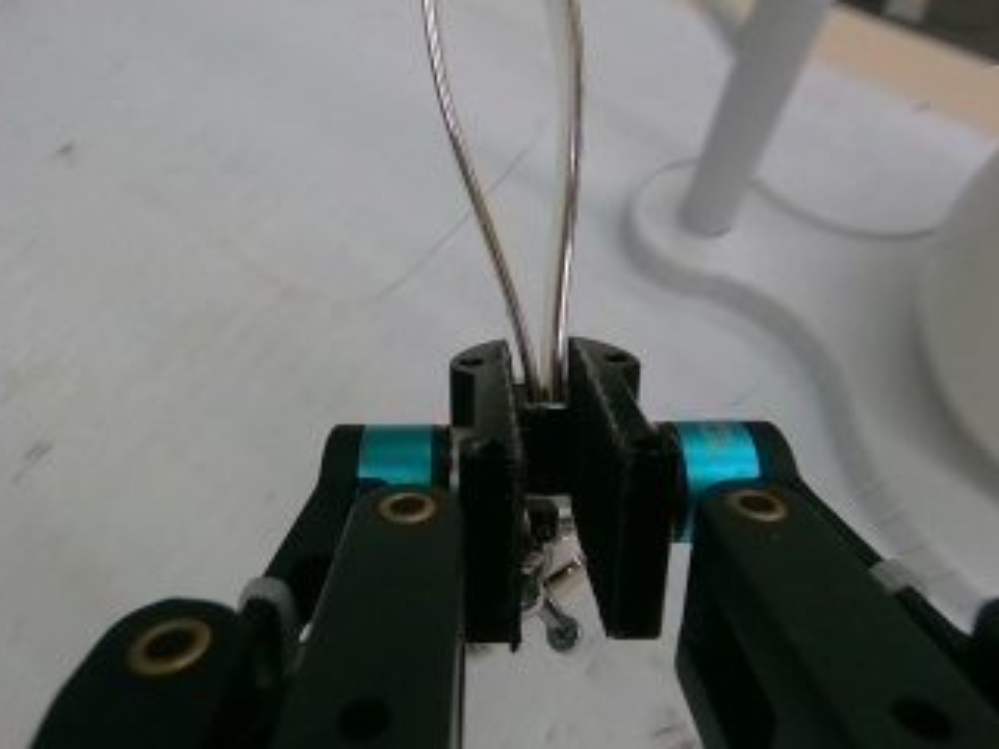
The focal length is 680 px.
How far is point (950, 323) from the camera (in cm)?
19.2
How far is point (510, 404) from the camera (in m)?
0.094
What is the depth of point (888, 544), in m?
0.208
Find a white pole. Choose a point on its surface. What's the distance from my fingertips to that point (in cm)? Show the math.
Where the fingertips would meet: pixel (520, 413), depth ≈ 11.2 cm
White pole: pixel (778, 35), depth ≈ 19.1 cm
Ahead = object depth − fingertip depth = 19.1 − 11.2 = 7.9 cm
Right of the fingertips ≈ 8.0 cm
Down from the fingertips ≈ -10.3 cm
Straight-line distance = √(ahead² + right² + down²) = √(7.9² + 8.0² + (-10.3)²) = 15.2 cm
